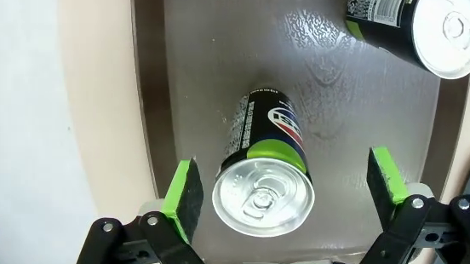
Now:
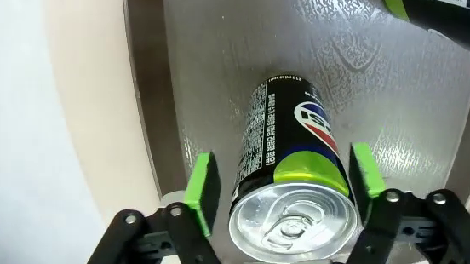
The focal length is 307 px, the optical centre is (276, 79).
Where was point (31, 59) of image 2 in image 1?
[46, 71]
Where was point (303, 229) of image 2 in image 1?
[271, 201]
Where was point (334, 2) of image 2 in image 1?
[305, 28]
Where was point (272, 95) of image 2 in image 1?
[252, 103]
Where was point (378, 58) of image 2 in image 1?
[344, 75]
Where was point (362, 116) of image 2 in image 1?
[333, 126]
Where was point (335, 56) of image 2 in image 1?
[307, 73]
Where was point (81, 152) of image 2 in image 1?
[86, 156]
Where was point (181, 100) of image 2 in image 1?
[177, 110]
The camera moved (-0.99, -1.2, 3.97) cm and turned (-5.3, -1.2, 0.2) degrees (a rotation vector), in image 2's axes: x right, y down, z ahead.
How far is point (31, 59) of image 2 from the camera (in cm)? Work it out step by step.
Match in image 1: (46, 71)
Lens distortion: too large to triangulate
Depth by eye ≈ 20.2 cm
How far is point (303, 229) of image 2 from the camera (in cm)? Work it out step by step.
Match in image 1: (271, 201)
Lens distortion: too large to triangulate
Depth by eye ≈ 11.4 cm
